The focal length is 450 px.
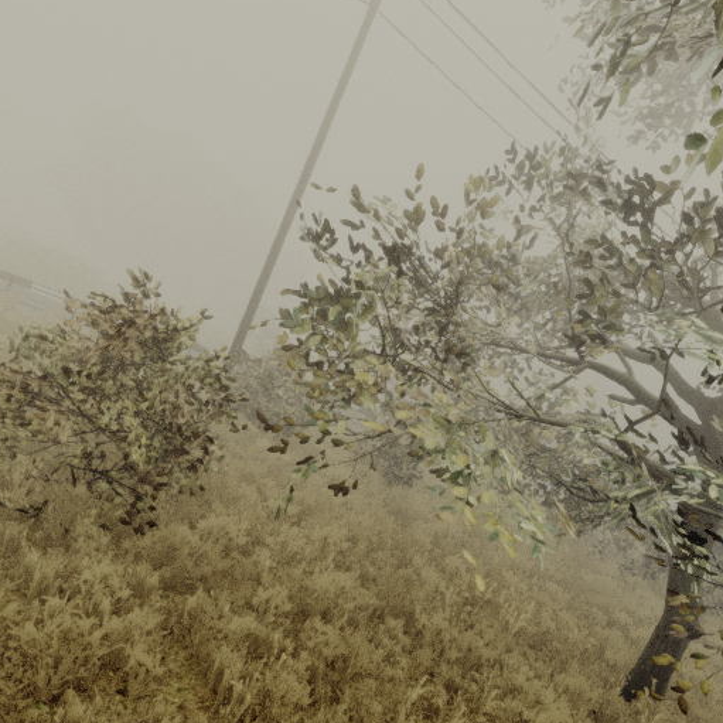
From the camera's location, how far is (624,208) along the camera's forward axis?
4433 mm

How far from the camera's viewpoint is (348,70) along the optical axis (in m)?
11.9

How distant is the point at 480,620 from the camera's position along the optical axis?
6.05 metres

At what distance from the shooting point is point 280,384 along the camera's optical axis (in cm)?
1232

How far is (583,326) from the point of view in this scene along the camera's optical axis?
5.15 m

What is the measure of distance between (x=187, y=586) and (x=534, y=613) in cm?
520

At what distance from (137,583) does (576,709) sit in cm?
541

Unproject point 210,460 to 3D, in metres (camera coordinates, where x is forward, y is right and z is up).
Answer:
(6.32, -2.07, -1.38)

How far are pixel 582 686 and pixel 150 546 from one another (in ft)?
18.0

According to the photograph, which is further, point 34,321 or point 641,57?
point 34,321

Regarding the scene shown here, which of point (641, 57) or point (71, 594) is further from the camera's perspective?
point (71, 594)

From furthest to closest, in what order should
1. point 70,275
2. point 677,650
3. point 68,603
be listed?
1. point 70,275
2. point 677,650
3. point 68,603

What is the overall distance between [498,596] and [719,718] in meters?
3.24

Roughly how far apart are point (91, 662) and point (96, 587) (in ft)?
2.07

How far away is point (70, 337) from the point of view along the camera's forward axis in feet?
18.5

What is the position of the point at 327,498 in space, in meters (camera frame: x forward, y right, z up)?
(8.37, -0.61, -2.56)

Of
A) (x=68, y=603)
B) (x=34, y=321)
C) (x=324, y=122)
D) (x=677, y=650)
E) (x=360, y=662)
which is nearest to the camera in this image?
(x=68, y=603)

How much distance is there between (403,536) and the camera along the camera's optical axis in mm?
7953

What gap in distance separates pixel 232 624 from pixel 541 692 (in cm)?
342
